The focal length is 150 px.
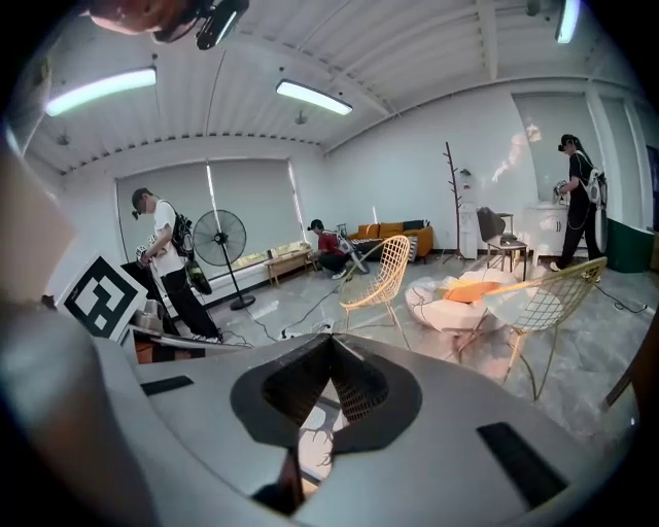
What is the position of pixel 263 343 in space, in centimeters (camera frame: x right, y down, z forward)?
(-62.6, 82.1, 128.0)

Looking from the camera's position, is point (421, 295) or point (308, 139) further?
point (308, 139)

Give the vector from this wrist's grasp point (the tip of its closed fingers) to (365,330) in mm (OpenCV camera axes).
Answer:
(297, 568, 1087)

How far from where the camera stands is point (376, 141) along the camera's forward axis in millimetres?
2729

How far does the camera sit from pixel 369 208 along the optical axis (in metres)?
3.378

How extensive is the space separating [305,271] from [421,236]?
7.733 feet

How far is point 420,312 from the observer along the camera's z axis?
92.0cm

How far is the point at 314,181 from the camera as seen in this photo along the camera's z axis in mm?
3636

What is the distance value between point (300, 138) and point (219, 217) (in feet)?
8.524

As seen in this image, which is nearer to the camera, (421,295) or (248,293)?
(421,295)

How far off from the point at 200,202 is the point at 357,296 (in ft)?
10.142

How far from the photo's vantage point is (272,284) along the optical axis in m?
2.883

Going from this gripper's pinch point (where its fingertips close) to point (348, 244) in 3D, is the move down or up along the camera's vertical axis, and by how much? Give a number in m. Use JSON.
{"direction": "up", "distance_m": 0.233}

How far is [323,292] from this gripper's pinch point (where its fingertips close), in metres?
2.065

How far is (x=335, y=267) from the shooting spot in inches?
99.71

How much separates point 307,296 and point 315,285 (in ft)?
1.196

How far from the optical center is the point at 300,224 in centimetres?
362.5

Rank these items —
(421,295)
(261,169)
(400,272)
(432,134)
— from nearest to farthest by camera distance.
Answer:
(400,272) → (421,295) → (432,134) → (261,169)

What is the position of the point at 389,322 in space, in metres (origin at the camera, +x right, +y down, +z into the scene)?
(0.509, 0.569, 1.214)

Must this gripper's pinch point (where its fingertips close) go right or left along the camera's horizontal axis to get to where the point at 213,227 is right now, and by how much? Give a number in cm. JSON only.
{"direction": "left", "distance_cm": 164.5}

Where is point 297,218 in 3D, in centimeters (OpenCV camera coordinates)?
(-77.3, -87.6, 356.2)

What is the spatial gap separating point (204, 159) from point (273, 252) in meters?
2.302

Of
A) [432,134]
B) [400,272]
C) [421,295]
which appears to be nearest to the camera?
[400,272]

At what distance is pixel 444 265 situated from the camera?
2.015 m

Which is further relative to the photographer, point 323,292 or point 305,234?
point 305,234

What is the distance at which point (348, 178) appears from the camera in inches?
137.82

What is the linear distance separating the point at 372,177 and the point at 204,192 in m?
3.354
